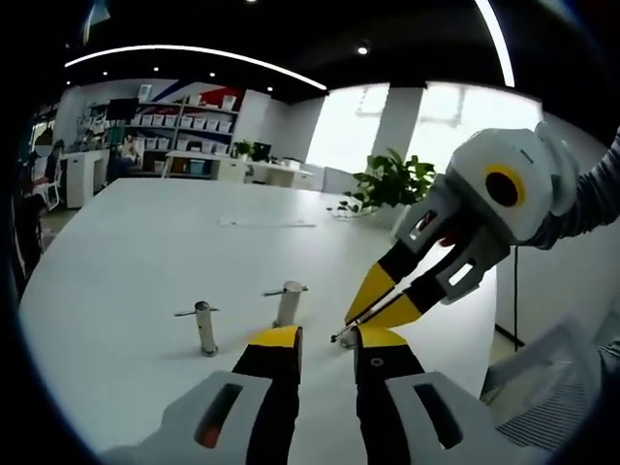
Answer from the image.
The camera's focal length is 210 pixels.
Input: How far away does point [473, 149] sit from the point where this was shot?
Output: 8.3 cm
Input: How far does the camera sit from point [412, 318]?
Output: 12.0 cm
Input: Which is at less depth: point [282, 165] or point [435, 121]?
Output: point [435, 121]
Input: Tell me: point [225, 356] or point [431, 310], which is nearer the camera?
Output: point [225, 356]
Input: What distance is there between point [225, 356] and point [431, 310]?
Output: 35.7 cm
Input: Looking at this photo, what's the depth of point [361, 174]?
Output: 87.6 cm
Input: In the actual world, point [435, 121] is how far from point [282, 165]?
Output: 279.0 cm
